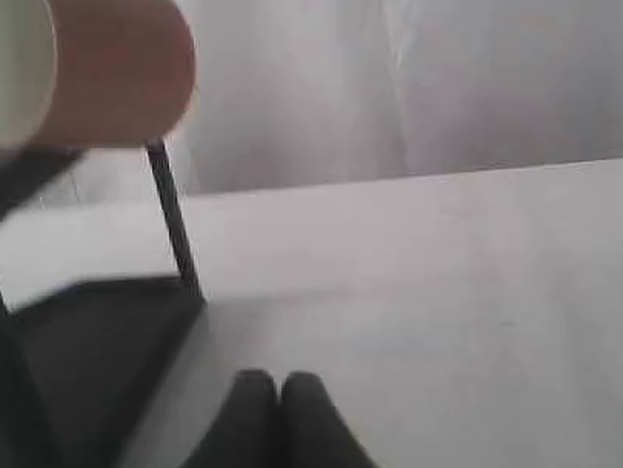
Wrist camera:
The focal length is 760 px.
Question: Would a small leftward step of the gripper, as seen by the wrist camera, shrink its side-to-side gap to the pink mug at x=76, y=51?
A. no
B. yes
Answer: B

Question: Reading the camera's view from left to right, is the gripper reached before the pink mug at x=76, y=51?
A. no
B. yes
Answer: A

